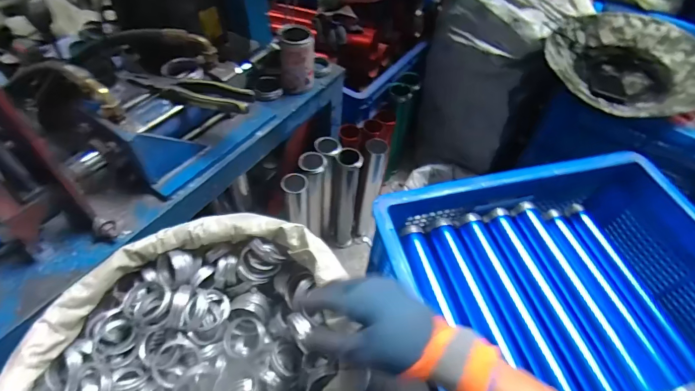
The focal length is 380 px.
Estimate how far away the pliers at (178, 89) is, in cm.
59.4
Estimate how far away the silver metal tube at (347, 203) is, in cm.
100.8
